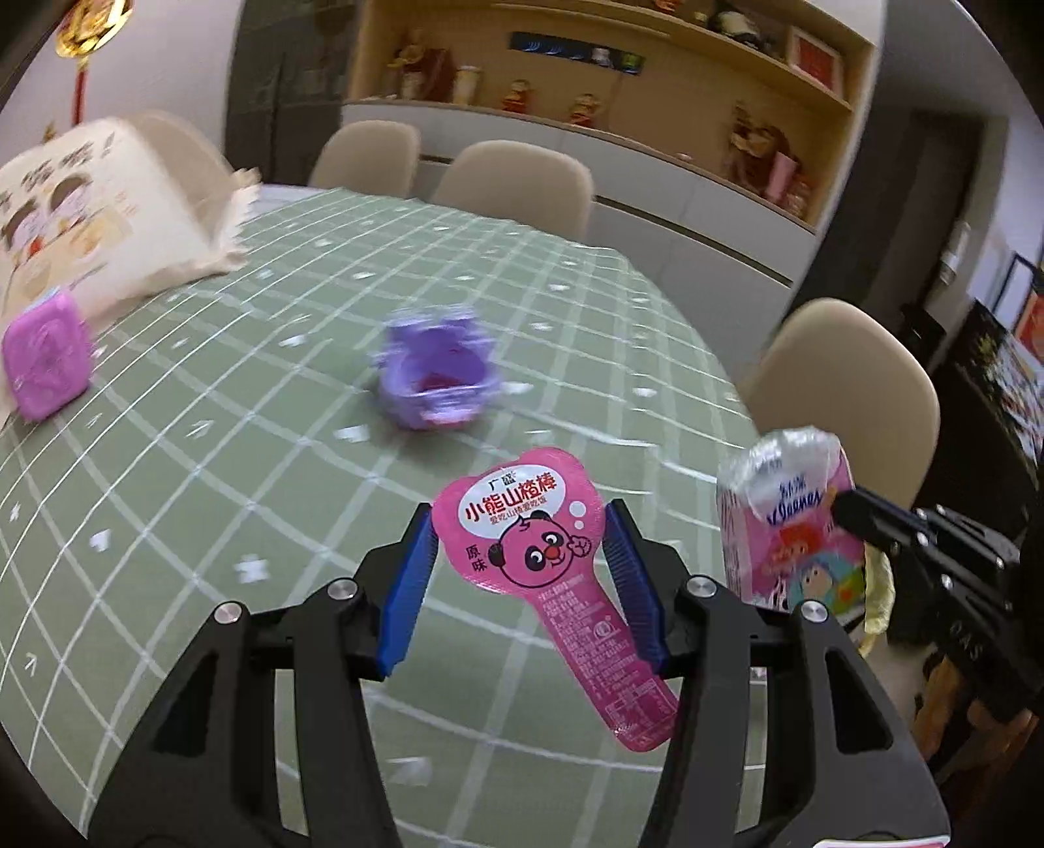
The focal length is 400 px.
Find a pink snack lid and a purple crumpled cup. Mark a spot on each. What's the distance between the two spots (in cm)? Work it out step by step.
Pink snack lid: pixel (532, 542), depth ≈ 10.9 cm
Purple crumpled cup: pixel (434, 376), depth ≈ 24.3 cm
Offset across the image ≈ 8.2 cm
Depth offset = 24.3 − 10.9 = 13.4 cm
Straight-line distance = √(offset across the image² + depth offset²) = √(8.2² + 13.4²) = 15.7 cm
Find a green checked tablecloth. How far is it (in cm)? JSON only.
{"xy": [196, 490], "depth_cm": 16.0}
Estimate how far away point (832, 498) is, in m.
0.13
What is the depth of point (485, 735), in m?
0.12
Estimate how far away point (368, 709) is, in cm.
11.7
